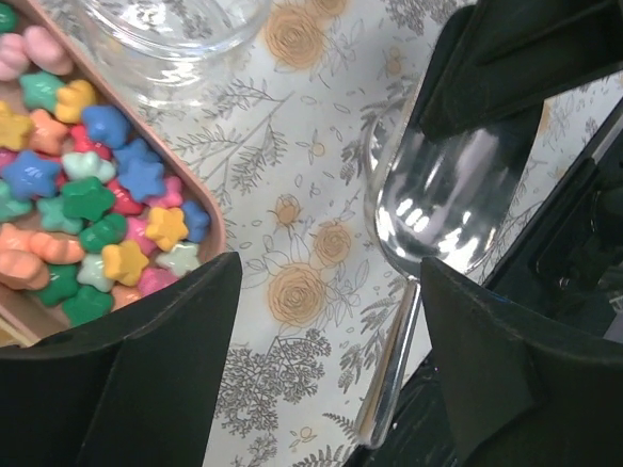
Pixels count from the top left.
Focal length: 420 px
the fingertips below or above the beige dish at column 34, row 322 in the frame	Above
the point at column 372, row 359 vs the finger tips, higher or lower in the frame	Lower
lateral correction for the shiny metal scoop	Right
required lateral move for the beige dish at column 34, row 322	Left
